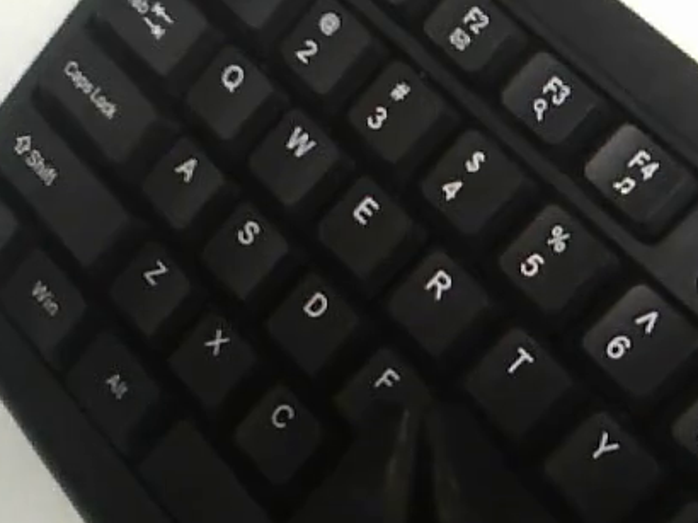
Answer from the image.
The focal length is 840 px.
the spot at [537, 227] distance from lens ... 5.5 inches
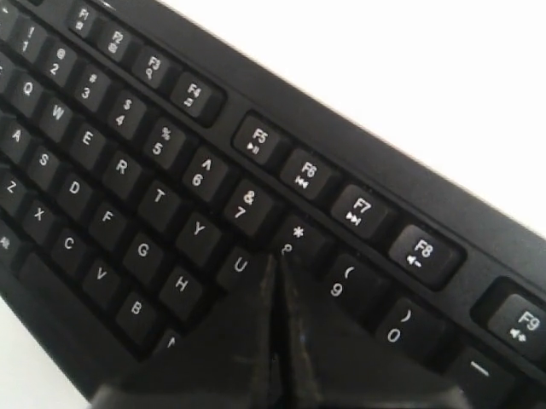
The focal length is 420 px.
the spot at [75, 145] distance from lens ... 6.3 inches
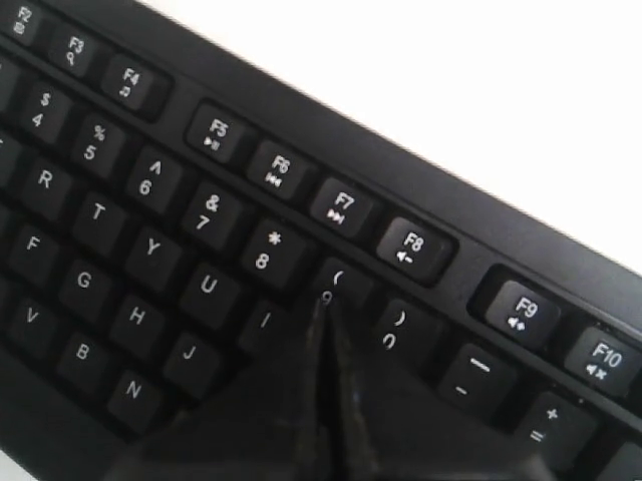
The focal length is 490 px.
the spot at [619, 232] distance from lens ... 5.1 inches
